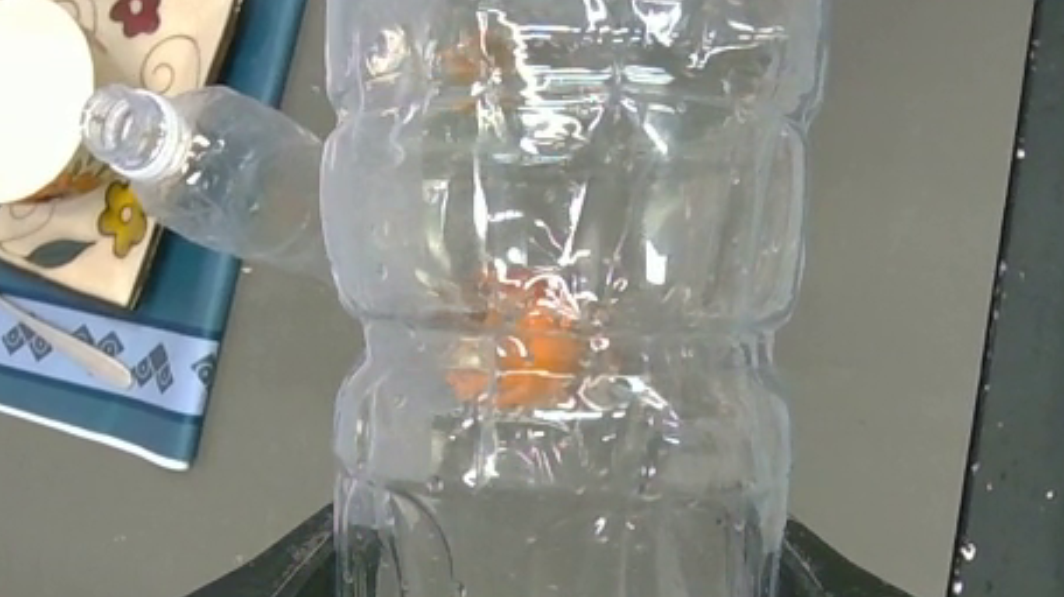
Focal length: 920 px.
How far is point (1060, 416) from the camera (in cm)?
40.7
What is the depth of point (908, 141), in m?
0.435
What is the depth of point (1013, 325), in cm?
41.6
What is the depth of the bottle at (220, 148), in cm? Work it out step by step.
True span ≈ 6.0 cm
Edges: (190, 239), (238, 95)
Span in the image = √((238 - 190)² + (239 - 95)²) = 152 px
Distance = focal length × true span / span in the image = 920 × 6.0 / 152 = 36.3 cm
